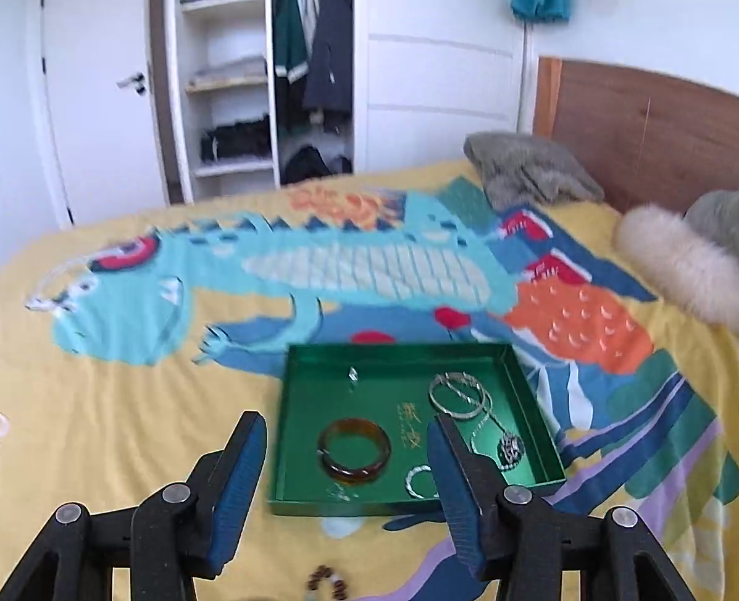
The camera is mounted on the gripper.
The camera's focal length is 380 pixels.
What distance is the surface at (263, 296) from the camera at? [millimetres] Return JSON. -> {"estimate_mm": 620}
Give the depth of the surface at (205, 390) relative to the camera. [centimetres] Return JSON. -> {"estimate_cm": 44.5}
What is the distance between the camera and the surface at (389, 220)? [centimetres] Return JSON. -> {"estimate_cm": 90.2}
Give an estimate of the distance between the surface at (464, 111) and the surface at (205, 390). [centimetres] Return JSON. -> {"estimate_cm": 149.8}
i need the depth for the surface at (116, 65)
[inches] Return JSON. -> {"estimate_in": 52.6}
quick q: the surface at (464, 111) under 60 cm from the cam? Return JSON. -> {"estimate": false}
